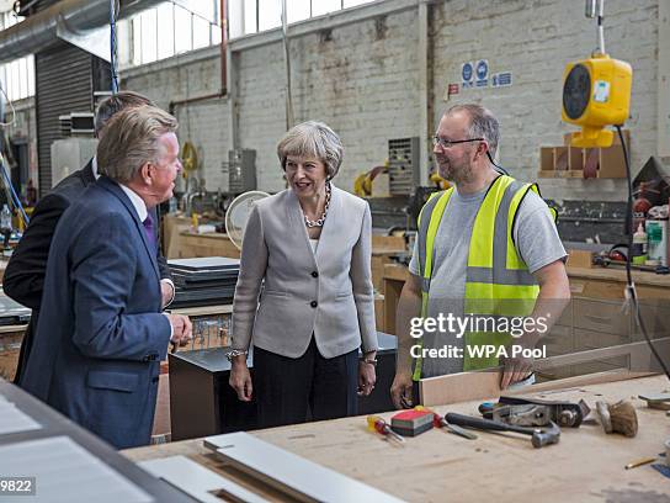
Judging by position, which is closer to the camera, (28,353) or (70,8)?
(28,353)

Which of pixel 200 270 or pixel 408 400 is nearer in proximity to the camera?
pixel 408 400

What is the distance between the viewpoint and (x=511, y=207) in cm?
227

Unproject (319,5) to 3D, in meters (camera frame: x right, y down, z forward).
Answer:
(-0.14, -2.23, 7.87)

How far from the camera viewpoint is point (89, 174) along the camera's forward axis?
2289 mm

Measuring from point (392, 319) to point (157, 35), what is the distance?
6462mm

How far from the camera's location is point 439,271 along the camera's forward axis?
7.79 ft

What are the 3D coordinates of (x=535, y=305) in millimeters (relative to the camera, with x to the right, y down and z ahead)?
(514, 138, 2231)

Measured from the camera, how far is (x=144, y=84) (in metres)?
10.9

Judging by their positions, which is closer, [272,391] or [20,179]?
[272,391]

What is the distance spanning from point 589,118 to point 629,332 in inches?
94.4

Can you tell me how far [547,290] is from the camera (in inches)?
86.4

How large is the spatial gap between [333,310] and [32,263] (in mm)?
845

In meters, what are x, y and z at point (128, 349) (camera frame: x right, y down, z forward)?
(-0.44, 0.21, 1.85)

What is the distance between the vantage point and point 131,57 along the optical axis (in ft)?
36.5

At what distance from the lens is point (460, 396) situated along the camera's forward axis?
1905 millimetres

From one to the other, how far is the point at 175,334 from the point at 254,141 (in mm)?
6978

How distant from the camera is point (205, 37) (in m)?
9.60

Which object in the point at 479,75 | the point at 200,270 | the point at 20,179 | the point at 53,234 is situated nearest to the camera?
the point at 53,234

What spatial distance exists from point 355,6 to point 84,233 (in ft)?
19.3

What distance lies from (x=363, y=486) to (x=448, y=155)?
128cm

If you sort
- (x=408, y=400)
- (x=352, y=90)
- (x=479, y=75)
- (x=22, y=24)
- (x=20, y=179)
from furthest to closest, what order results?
(x=20, y=179) > (x=22, y=24) > (x=352, y=90) > (x=479, y=75) > (x=408, y=400)

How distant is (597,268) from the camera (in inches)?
174
